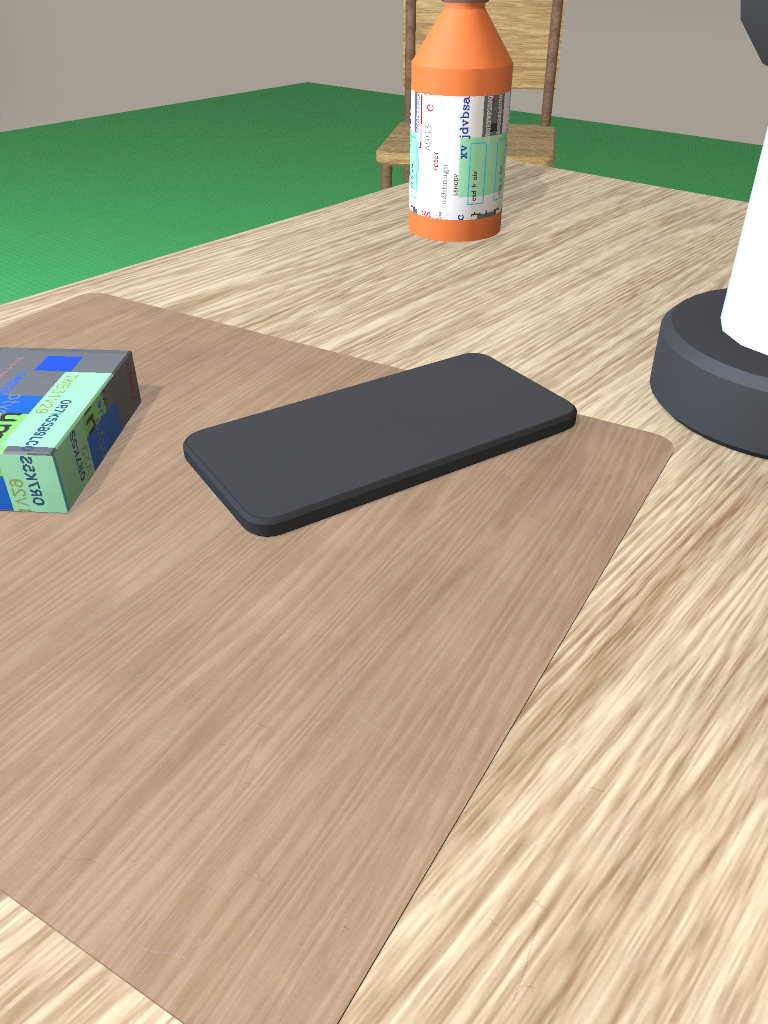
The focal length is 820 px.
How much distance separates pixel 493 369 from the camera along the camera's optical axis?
0.39m

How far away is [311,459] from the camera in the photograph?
323mm

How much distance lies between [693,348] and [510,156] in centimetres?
180.7

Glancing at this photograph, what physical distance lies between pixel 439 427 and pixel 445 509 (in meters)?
0.05

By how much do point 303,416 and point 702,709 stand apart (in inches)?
7.81

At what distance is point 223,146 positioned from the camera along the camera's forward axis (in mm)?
4197

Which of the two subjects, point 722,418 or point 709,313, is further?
point 709,313

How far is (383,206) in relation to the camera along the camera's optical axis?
2.138 feet

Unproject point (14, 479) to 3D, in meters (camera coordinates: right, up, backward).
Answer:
(-0.135, 0.012, -0.300)

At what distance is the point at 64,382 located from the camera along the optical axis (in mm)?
338

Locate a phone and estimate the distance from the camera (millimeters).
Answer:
(371, 440), 335 millimeters

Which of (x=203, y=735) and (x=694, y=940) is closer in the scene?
(x=694, y=940)

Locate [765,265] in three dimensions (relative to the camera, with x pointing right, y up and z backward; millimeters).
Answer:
(153, 99, -328)

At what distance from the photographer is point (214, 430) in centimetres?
34.2

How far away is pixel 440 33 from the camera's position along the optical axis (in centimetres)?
52.0

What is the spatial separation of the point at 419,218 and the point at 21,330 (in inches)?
11.10

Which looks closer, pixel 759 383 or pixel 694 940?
pixel 694 940

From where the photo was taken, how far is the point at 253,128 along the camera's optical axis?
4574 mm
